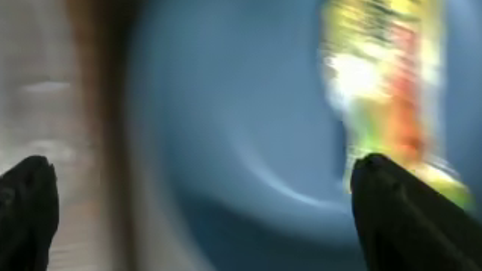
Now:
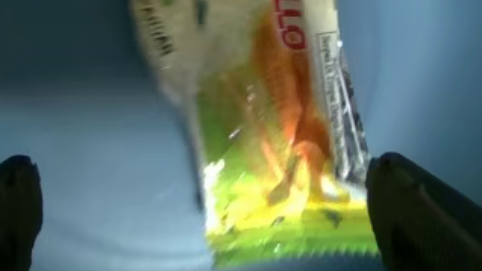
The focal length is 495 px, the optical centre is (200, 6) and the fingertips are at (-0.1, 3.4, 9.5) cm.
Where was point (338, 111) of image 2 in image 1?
[430, 131]
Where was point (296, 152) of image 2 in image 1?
[400, 150]
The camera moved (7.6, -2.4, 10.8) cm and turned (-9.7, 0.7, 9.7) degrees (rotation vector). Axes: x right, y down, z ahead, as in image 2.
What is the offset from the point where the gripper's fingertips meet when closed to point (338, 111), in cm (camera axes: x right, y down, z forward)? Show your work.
Match in image 1: (430, 131)
Lens distortion: small
With the camera's turn undone = (430, 131) rotated by (9.7, -0.7, -9.7) degrees = (428, 6)
Disparity in y = 6 - 111 = -105 px
Pixels from centre = 6 - 6 = 0 px
Depth = (focal length * move down - pixels from centre * move ahead) / disparity = (495 * (-2.4) - 0 * 10.8) / (-105) = (-1188 - 0) / (-105) = -1188 / (-105) = 11.3 cm
Right of the camera = (x - centre x) * depth / focal length = (338 - 200) * 11.3 / 495 = 3.2 cm
Down from the camera = (y - centre y) * depth / focal length = (111 - 6) * 11.3 / 495 = 2.4 cm
From the fingertips = (right, down, depth) - fingertips = (3.2, 2.4, 11.3) - (-0.1, 3.4, 9.5) = (3.3, -1.0, 1.8) cm
Between the fingers? no
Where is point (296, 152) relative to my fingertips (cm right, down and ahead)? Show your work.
Match in image 1: (400, 150)
Lens distortion: small
With the camera's turn undone = (400, 150) rotated by (9.7, -0.7, -9.7) degrees = (401, 29)
Disparity in y = 29 - 152 = -123 px
Pixels from centre = 29 - 6 = 23 px
Depth = (focal length * move down - pixels from centre * move ahead) / disparity = (495 * (-2.4) - 23 * 10.8) / (-123) = (-1188 - 248.4) / (-123) = -1436.4 / (-123) = 11.7 cm
Right of the camera = (x - centre x) * depth / focal length = (296 - 200) * 11.7 / 495 = 2.3 cm
Down from the camera = (y - centre y) * depth / focal length = (152 - 6) * 11.7 / 495 = 3.5 cm
From the fingertips = (right, down, depth) - fingertips = (2.3, 3.5, 11.7) - (-0.1, 3.4, 9.5) = (2.4, 0.1, 2.2) cm
Between the fingers? no
